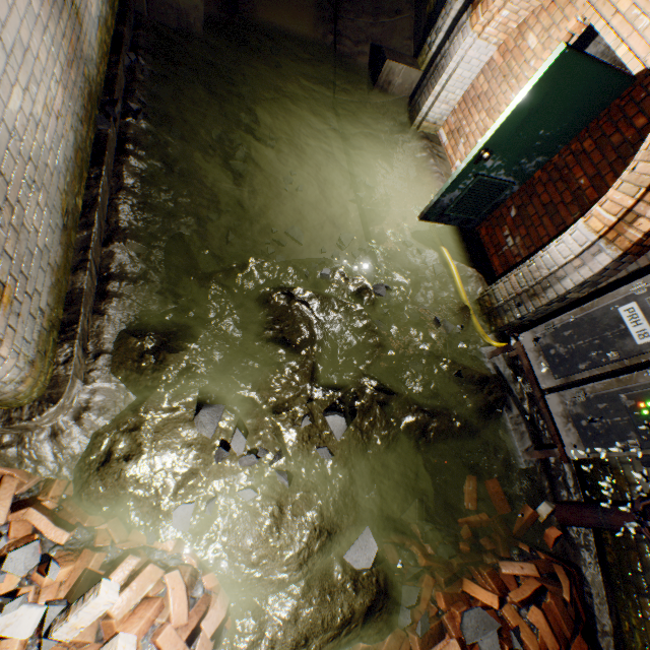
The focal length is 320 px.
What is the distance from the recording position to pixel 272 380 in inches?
113

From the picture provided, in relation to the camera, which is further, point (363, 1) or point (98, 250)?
point (363, 1)

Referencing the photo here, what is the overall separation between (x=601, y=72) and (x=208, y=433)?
458 centimetres

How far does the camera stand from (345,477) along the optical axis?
2.81 meters

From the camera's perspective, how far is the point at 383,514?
10.0ft

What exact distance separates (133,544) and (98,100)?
3804mm

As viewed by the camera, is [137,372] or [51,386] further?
[137,372]

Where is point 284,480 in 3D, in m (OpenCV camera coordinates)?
(-0.31, 1.21, 2.53)

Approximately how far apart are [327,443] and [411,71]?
6075 millimetres

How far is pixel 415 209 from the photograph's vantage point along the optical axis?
4910 mm

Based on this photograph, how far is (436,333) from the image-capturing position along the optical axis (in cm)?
401

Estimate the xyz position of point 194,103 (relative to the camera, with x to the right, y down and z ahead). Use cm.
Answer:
(-175, -297, 436)

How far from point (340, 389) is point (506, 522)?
2.18 metres

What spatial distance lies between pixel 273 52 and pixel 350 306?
477 cm

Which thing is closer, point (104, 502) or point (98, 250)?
point (104, 502)

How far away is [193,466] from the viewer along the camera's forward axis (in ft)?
7.57

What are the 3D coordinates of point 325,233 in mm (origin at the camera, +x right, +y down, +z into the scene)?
(7, -1253, 4430)

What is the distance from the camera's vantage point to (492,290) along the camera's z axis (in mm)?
3979

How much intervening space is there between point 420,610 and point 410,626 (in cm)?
13

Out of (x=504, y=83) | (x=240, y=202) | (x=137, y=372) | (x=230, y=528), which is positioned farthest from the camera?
(x=504, y=83)

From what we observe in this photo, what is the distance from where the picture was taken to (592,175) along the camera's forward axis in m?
3.41

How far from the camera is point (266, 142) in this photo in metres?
4.75

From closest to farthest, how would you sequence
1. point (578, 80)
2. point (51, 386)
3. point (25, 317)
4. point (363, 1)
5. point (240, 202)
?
point (25, 317) < point (51, 386) < point (578, 80) < point (240, 202) < point (363, 1)
